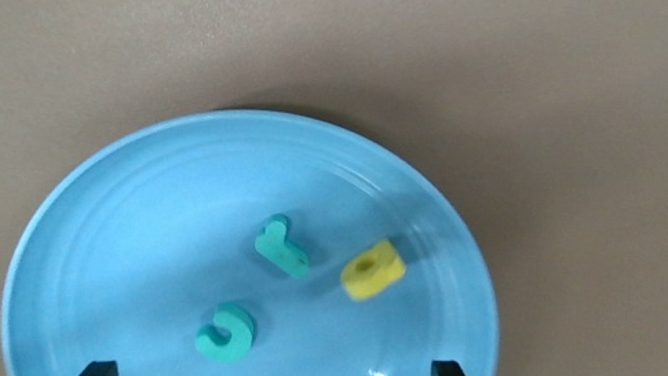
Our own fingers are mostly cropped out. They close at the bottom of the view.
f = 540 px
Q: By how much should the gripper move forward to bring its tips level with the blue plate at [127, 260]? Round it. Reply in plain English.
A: The blue plate at [127, 260] lies ahead of the gripper tips, along the gripper axis, by 6 centimetres.
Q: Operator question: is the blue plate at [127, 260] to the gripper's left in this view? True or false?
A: True
